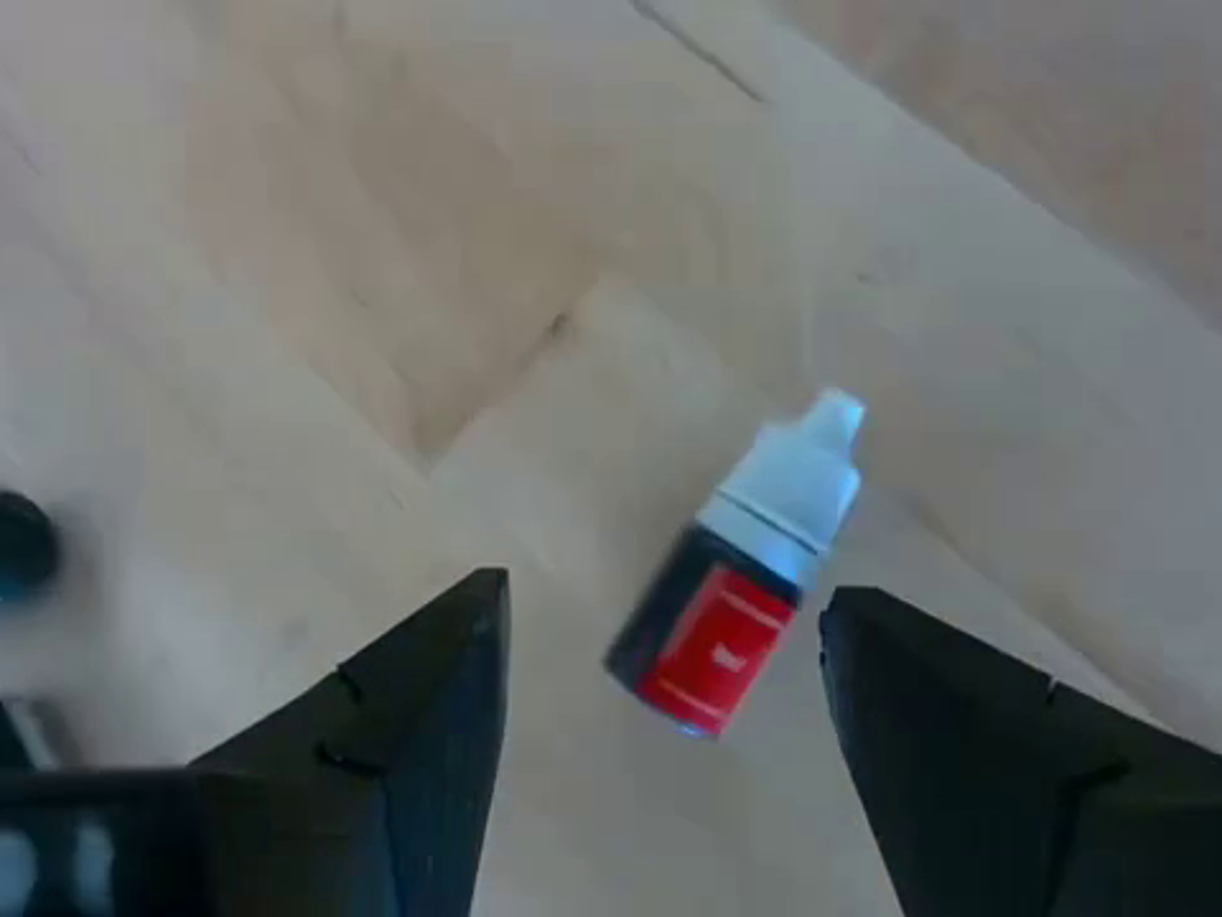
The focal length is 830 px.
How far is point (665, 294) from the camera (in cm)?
12.8
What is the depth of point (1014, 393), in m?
0.117
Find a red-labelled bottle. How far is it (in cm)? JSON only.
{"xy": [691, 648], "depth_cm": 10.4}
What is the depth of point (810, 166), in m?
0.125
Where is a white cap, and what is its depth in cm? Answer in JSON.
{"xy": [793, 480], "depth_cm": 10.7}
